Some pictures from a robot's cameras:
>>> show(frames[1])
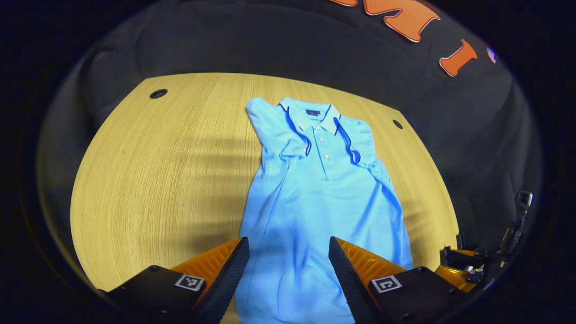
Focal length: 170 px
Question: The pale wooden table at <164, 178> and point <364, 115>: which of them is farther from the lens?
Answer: point <364, 115>

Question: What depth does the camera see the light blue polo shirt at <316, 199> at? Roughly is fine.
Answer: 269 millimeters

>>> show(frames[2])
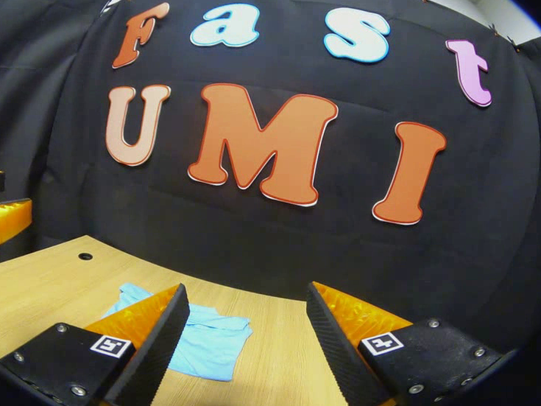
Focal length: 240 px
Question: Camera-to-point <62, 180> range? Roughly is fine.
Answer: 616 millimeters

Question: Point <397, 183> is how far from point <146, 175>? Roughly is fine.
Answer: 702 millimeters

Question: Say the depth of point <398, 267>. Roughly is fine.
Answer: 600 millimeters

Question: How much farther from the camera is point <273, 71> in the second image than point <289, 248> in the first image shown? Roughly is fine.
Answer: 317 millimeters

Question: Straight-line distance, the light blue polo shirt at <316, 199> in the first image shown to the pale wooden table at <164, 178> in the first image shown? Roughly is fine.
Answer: 258 millimeters

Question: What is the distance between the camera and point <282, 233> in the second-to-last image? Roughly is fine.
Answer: 220 millimeters

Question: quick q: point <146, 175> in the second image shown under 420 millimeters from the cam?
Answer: no

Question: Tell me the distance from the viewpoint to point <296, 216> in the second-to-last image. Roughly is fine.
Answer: 242 millimeters

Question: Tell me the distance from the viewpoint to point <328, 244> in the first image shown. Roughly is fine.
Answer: 225 millimeters

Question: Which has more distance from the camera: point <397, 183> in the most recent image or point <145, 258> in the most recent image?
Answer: point <145, 258> in the most recent image

